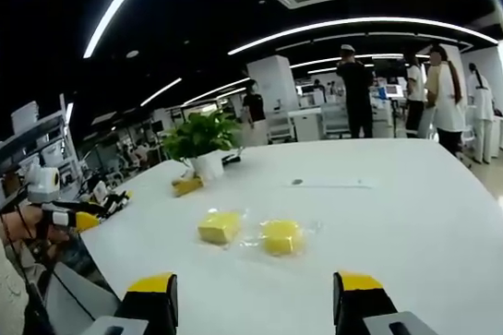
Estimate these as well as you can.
**Under the convention that brightness falls off with distance from the lens in a depth image, which object shows up more dimly, the potted plant @ (205, 134) or the round yellow silicone block @ (281, 234)?**
the potted plant

**Which way does the potted plant @ (205, 134) slide in the picture if it's pulled away from the round yellow silicone block @ (281, 234), right or left?**
left

**To guard the round yellow silicone block @ (281, 234) against a sideways collision with the potted plant @ (205, 134), on which side of the round yellow silicone block @ (281, 234) should a bumper go, right or left?**
left

**If a background remover erased everything farther away than the nearer of the potted plant @ (205, 134) and the round yellow silicone block @ (281, 234), would the potted plant @ (205, 134) be erased?**
yes

